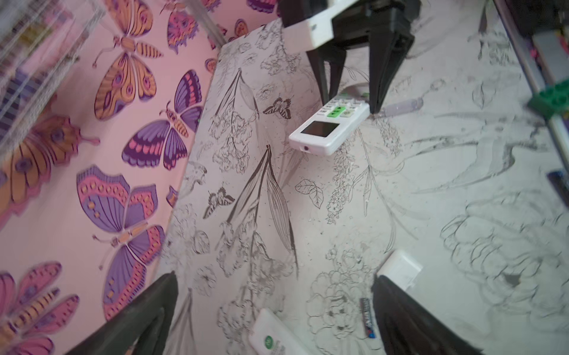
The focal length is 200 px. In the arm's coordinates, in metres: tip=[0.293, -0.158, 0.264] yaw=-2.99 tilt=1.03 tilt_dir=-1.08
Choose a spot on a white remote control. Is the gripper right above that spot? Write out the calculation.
White remote control: pixel (321, 135)
Going straight down, the gripper lands at: (357, 284)
Offset right in the image ~ 0.017 m, ignoring height (the point only appears left of the landing spot because of the viewpoint)
Offset up in the image ~ 0.129 m
Image right, in the arm's axes = (cos(yaw), sin(yaw)) = (cos(-2.99), sin(-2.99)) = (-0.989, -0.151)
Image up, in the arm's axes = (-sin(yaw), cos(yaw)) = (0.151, -0.989)
Move = offset right * image right + offset up * image up = 0.017 * (-0.989, -0.151) + 0.129 * (0.151, -0.989) = (0.003, -0.130) m
Goal = tip + move = (0.293, -0.158) + (0.003, -0.130) = (0.296, -0.288) m
Distance to move = sqrt(0.003**2 + (-0.130)**2) = 0.130 m
Lined up (within 0.02 m)? 0.130 >= 0.02, so no
